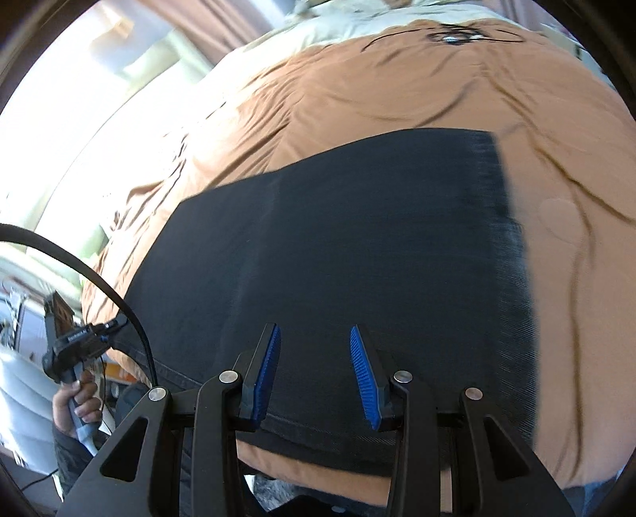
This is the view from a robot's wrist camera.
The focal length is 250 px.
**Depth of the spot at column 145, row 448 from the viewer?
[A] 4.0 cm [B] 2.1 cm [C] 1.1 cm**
[A]

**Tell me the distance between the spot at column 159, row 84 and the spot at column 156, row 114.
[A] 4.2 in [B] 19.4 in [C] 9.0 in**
[C]

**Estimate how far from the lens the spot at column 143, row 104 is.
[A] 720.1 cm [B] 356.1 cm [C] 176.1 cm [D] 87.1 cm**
[D]

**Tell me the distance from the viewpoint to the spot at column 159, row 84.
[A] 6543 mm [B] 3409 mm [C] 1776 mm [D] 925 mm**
[D]

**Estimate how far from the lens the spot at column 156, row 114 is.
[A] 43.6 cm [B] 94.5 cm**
[B]

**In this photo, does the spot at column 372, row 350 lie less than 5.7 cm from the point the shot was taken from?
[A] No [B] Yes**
[A]

